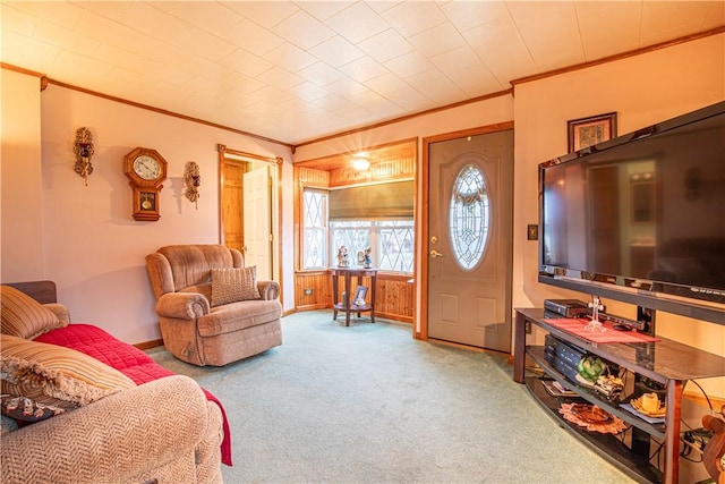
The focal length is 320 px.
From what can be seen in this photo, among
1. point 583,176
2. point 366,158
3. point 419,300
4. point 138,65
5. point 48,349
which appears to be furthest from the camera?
point 366,158

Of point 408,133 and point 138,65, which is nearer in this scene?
point 138,65

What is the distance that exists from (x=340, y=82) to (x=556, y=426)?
2.94 m

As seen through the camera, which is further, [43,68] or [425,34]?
[43,68]

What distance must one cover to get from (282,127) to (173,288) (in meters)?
2.23

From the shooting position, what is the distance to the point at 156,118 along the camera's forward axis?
3.37 m

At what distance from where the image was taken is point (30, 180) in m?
2.57

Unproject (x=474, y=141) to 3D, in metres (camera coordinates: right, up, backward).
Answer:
(1.11, 1.00, -3.23)

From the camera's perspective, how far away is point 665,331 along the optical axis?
84.9 inches

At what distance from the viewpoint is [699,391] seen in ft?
7.00

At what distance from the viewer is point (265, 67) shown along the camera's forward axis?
100 inches

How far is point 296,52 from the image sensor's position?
233 centimetres

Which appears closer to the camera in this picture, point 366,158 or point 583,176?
point 583,176

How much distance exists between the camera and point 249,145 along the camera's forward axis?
4242mm

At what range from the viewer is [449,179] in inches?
134

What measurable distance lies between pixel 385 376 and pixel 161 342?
2410mm

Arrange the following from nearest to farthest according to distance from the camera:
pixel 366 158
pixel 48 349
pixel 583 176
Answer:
pixel 48 349
pixel 583 176
pixel 366 158

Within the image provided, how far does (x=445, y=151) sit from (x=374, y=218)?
5.07 ft

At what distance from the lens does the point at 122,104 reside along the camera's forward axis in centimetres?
314

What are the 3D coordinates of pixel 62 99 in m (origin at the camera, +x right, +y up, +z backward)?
(-2.60, 1.24, -2.82)

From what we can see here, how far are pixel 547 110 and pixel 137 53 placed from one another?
3.17 metres

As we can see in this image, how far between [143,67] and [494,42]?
104 inches

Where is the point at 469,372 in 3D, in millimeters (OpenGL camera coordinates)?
(888, -1080, -2693)
